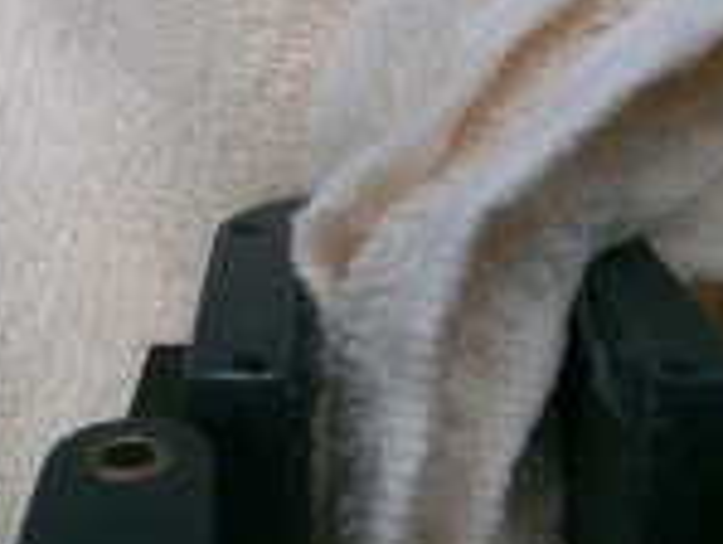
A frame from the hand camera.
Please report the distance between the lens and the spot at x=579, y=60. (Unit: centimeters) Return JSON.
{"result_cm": 7.3}
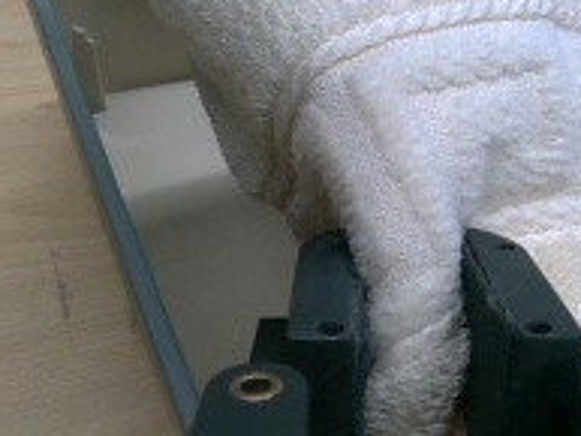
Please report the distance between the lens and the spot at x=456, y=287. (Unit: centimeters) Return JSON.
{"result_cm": 9.3}
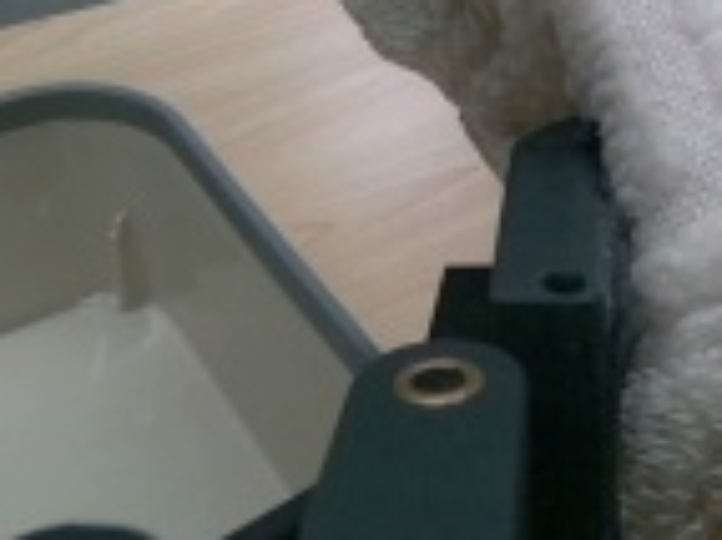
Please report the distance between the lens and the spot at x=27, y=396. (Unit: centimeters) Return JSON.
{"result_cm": 37.9}
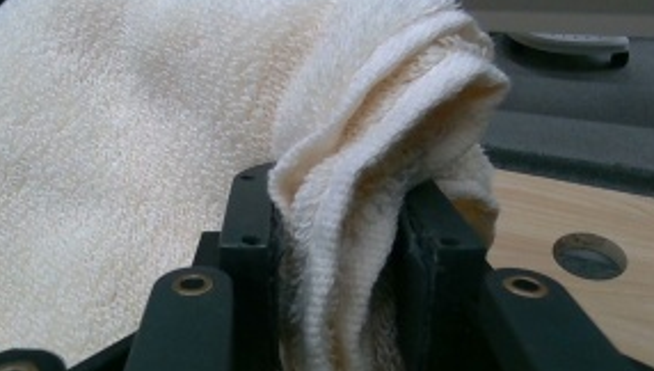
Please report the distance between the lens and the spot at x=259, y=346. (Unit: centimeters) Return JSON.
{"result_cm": 7.7}
